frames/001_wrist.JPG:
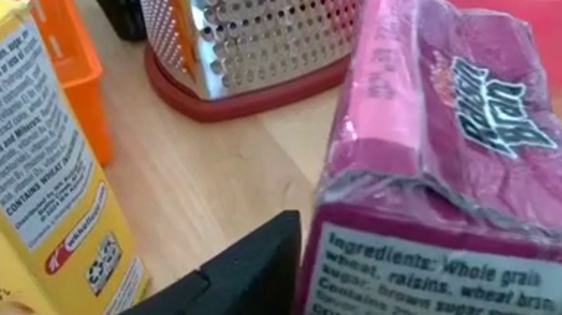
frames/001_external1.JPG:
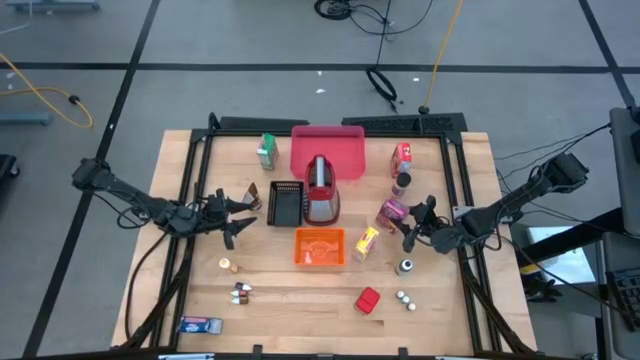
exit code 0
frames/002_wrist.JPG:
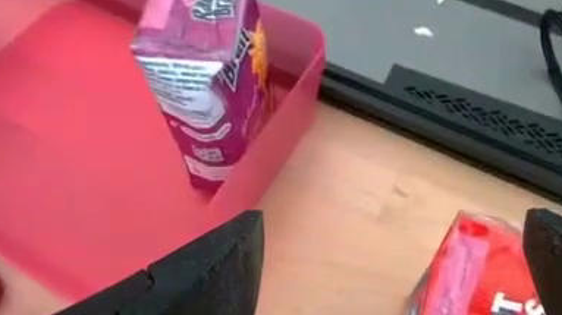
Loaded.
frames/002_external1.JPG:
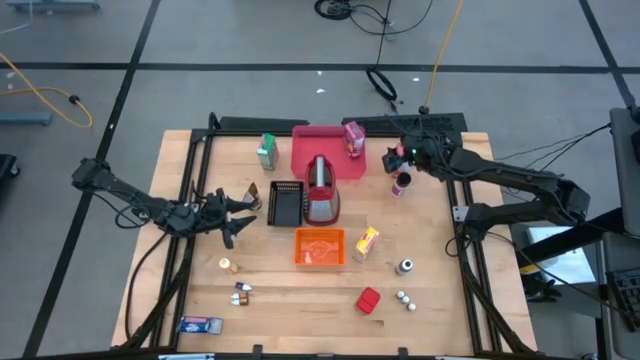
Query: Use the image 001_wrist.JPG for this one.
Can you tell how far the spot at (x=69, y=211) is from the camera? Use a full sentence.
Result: Looking through the camera, the spot at (x=69, y=211) is about 142 mm away.
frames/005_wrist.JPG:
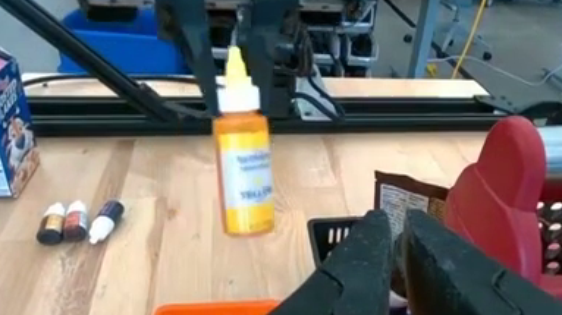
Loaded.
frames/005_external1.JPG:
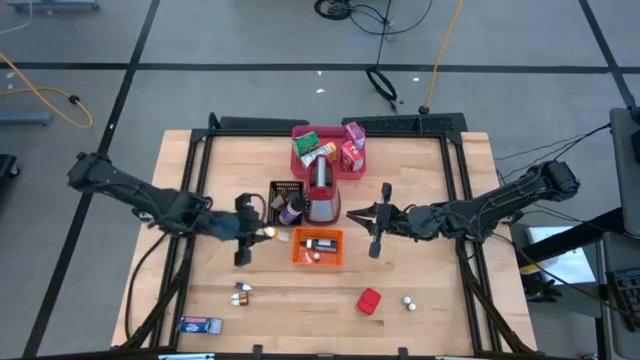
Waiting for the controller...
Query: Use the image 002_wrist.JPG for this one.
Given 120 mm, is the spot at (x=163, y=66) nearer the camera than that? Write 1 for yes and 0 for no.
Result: 0
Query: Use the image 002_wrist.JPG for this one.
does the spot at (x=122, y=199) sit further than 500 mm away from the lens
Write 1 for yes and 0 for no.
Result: 0
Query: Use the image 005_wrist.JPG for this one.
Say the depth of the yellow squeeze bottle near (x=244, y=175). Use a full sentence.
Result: The yellow squeeze bottle near (x=244, y=175) sits 309 mm from the camera.
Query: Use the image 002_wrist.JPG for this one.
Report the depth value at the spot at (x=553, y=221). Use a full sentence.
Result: From the lens, the spot at (x=553, y=221) is about 89 mm away.
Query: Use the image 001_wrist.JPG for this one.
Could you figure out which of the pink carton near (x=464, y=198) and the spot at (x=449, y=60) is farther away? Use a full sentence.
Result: Ranking the pink carton near (x=464, y=198) and the spot at (x=449, y=60) by depth, the farther comes out as the spot at (x=449, y=60).
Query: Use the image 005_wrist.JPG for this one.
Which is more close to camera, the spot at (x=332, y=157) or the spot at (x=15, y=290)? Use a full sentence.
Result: Between the spot at (x=15, y=290) and the spot at (x=332, y=157), the nearer to the camera turns out to be the spot at (x=15, y=290).
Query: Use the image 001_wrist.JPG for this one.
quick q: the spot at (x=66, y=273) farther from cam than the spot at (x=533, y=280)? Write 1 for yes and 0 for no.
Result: 1
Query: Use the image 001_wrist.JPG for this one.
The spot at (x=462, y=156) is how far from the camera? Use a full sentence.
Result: Measured from the camera, the spot at (x=462, y=156) is 69 mm away.
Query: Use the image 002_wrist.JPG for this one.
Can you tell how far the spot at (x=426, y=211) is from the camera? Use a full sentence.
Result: The spot at (x=426, y=211) has a depth from the camera of 278 mm.
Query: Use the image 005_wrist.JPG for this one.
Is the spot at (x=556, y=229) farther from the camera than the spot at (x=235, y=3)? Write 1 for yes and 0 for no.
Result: 0
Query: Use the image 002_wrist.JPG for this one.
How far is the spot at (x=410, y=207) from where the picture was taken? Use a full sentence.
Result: The camera depth at the spot at (x=410, y=207) is 281 mm.
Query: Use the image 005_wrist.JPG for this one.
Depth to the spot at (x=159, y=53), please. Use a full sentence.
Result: The camera depth at the spot at (x=159, y=53) is 2026 mm.
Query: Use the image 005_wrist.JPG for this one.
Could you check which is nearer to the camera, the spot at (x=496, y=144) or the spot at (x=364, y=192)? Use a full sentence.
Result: For the spot at (x=496, y=144) versus the spot at (x=364, y=192), closer to the camera is the spot at (x=496, y=144).
